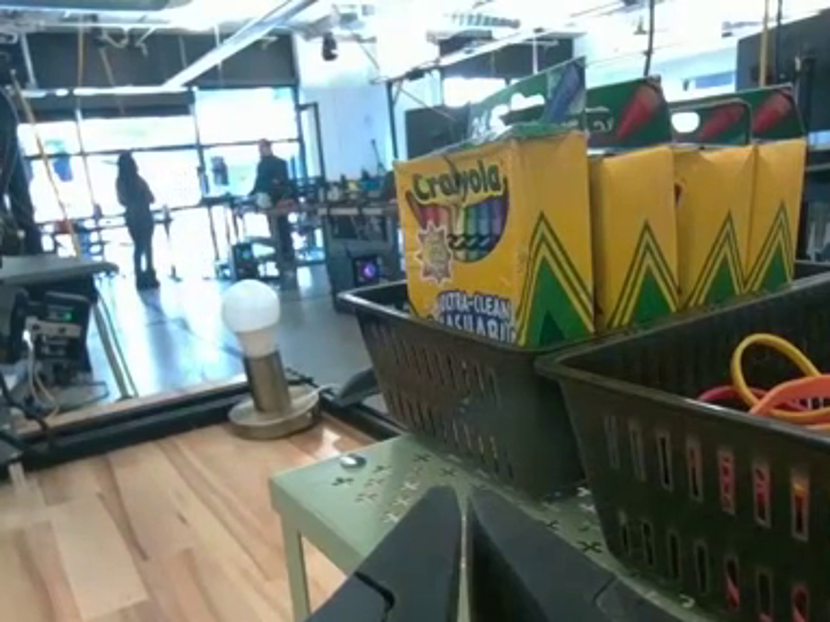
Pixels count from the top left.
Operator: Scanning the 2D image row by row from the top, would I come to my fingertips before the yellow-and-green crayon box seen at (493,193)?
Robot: No.
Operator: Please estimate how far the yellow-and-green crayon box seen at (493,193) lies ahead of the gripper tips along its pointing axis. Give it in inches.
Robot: About 4.4 inches along the axis.
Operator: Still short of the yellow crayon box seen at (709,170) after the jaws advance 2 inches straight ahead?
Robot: yes
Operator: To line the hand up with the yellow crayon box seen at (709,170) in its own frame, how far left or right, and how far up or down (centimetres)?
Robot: Move the gripper 8.3 centimetres to the right and 4.5 centimetres up.
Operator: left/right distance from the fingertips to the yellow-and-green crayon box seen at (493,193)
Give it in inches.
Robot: 0.6 inches to the right, more or less.
